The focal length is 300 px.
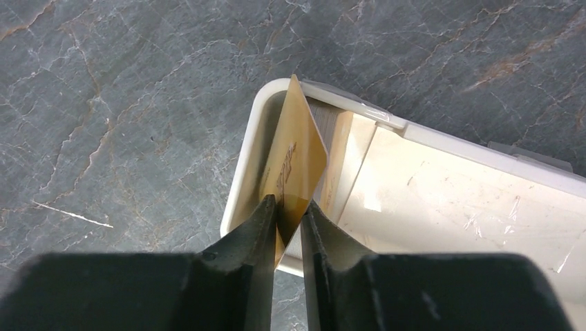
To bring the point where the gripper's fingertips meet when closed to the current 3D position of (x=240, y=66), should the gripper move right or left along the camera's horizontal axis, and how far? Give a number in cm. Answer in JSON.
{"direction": "left", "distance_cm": 3.1}

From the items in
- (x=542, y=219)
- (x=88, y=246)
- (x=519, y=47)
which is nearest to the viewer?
(x=519, y=47)

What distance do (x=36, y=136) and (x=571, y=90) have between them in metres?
0.365

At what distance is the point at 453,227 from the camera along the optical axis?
0.205 m

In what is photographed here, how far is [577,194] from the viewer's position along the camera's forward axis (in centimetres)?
13.9

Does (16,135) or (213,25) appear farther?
(16,135)

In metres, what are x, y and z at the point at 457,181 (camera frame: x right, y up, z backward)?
(0.109, -0.010, -0.196)

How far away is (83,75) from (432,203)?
0.256 m

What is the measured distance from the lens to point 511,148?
0.629ft

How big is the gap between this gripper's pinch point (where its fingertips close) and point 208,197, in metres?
0.096

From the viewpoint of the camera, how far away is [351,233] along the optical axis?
8.46 inches

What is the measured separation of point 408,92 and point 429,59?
0.022 meters

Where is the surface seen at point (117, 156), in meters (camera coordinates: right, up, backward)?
(-0.130, 0.007, -0.221)

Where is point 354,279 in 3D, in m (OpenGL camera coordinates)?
(0.008, -0.015, -0.039)

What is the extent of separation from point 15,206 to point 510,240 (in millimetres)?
379

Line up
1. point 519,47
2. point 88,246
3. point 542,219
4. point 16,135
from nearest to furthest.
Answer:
1. point 519,47
2. point 542,219
3. point 16,135
4. point 88,246

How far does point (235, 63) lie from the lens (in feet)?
0.636

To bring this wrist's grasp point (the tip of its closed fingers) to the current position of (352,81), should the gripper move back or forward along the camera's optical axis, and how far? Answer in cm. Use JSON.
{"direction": "forward", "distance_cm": 4.1}

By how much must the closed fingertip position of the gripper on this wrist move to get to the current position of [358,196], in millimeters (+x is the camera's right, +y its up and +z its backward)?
(49, -4, -58)

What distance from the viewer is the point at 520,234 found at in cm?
20.1

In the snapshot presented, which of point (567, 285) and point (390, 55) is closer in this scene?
point (390, 55)

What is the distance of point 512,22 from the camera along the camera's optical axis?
6.80 inches

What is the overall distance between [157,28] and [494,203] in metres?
0.249

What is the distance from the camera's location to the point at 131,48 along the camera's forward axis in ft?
0.648

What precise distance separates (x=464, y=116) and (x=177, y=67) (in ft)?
0.622

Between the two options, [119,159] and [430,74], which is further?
[119,159]

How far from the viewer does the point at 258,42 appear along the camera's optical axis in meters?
0.189
